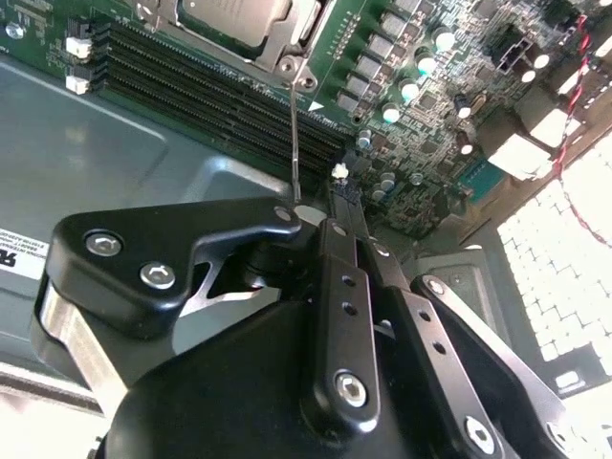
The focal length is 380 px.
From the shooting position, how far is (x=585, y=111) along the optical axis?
0.539 ft

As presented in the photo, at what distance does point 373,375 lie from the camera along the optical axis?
68mm

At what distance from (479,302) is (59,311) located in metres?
0.159

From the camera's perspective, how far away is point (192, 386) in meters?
0.059

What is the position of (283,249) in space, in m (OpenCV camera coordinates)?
(-0.006, 0.006, 0.109)

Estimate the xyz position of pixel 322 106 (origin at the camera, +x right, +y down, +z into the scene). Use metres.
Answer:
(0.009, -0.064, 0.199)

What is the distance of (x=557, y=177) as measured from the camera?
0.171 meters

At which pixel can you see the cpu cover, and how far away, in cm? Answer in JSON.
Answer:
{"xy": [288, 43], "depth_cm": 17.2}

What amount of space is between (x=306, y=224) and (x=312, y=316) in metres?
0.047

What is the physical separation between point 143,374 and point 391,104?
0.170 m

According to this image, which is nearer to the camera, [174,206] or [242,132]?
[174,206]

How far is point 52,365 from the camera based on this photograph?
0.080 m

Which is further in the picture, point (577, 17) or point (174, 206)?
point (577, 17)

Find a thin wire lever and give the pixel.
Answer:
(295, 143)

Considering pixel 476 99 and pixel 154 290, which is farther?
pixel 476 99

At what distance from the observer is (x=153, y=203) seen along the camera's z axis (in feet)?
0.603

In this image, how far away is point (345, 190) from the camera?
0.158 meters

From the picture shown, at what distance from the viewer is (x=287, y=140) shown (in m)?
0.214
